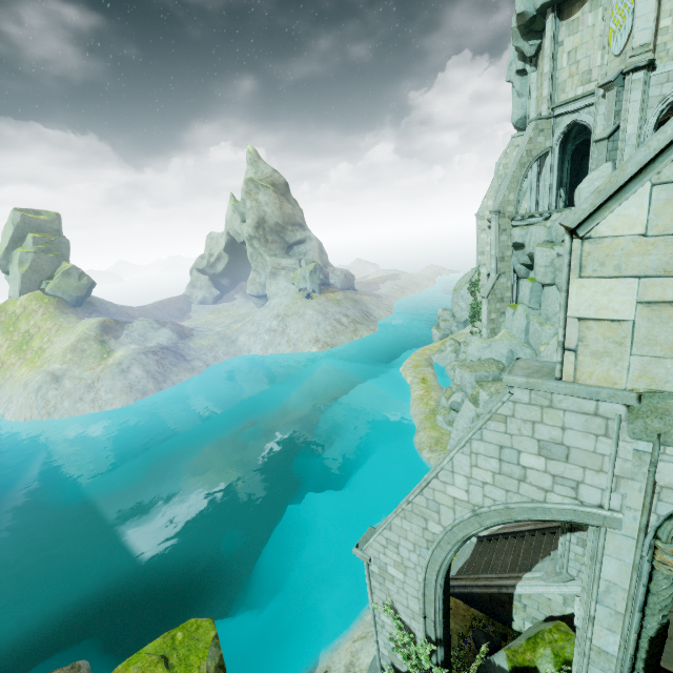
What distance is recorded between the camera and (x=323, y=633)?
1396 cm

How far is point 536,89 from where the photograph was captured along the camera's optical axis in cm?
2673

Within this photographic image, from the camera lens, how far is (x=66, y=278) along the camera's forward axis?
5647 centimetres

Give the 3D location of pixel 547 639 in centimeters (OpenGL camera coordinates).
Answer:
(529, -761, -845)

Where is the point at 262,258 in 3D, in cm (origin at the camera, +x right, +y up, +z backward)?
(-1390, 1469, -6309)

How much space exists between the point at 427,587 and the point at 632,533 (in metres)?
4.91

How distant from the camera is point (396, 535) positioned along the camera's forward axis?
8.27 metres

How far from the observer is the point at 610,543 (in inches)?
208

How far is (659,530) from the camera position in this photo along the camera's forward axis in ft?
16.5

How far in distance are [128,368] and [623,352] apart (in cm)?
4634

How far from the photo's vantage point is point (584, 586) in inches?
233

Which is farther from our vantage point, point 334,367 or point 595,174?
point 334,367

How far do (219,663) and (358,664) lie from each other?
187 inches

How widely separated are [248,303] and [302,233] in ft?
64.0

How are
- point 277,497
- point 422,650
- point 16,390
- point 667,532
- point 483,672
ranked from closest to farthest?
point 667,532, point 422,650, point 483,672, point 277,497, point 16,390

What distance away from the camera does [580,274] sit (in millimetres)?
4508

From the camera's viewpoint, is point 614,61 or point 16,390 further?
point 16,390

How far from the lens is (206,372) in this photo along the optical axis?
4562cm

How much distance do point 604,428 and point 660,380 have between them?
98 cm

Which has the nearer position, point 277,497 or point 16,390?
point 277,497

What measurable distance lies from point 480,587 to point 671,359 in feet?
38.4

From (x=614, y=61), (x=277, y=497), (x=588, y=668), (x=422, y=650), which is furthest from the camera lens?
(x=277, y=497)

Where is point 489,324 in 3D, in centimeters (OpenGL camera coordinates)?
(1270, 100, -2792)
